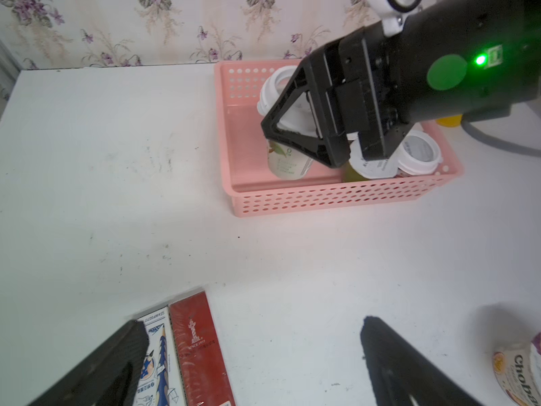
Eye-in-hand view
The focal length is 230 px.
1. If you stretched a string from pixel <381, 179> straight to pixel <130, 326>, how long would it be? Measure in cm.
33.4
2. I want the one farther from the camera, pixel <381, 179> or pixel <116, 362>.
pixel <381, 179>
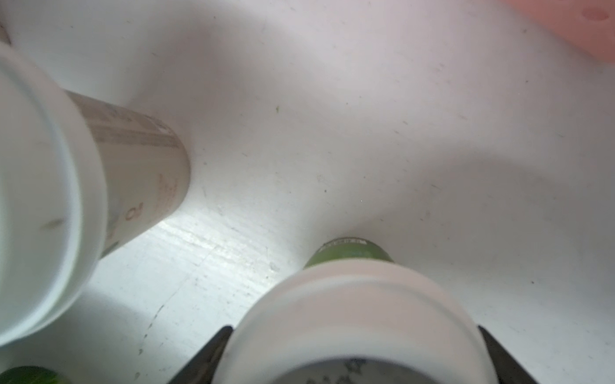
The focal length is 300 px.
3. If you stretched a string from pixel <579, 377> straight to pixel <292, 12>, how long would it be? Measure in cm.
20.9
4. I want the one farther from the camera, pixel <579, 377> or pixel <98, 358>.
pixel <98, 358>
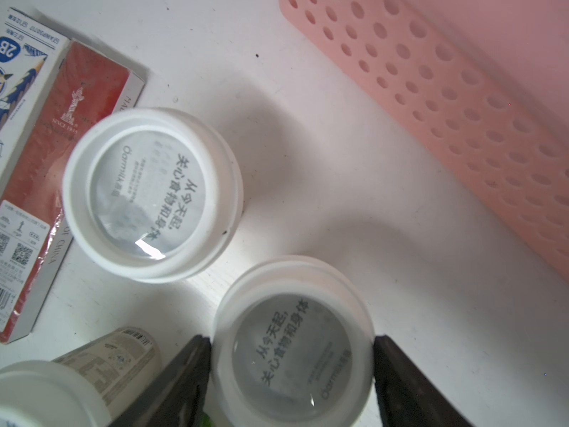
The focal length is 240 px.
5. If you stretched a string from pixel <139, 399> straight to pixel <213, 357>, how long would it be? Measure in cm.
3.3
6. I want the one farther from the camera, pixel <359, 349> or pixel <550, 251>.
pixel <550, 251>
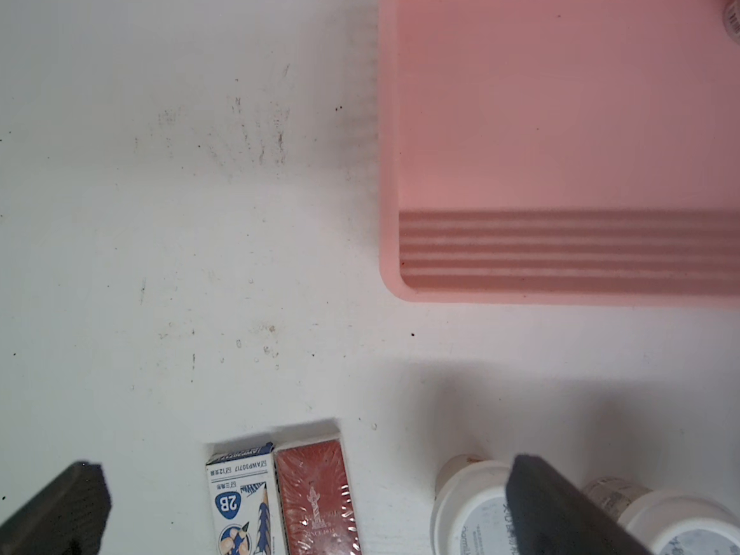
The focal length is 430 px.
7. If you stretched a string from pixel <296, 459> straight to pixel <519, 412>, how long would it be? Measure in cm.
15.5
